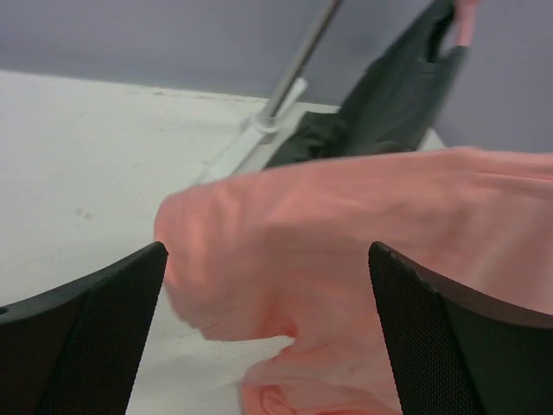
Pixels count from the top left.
From where the picture was taken, the surface at (95, 318) is about 9.4 cm away.
The estimated depth of the surface at (473, 222) from the camera is 16.9 cm.
Relative to the camera, the surface at (60, 376) sits at a depth of 7.9 cm.
The z-distance from the camera to the surface at (209, 58) is 58.4 cm.
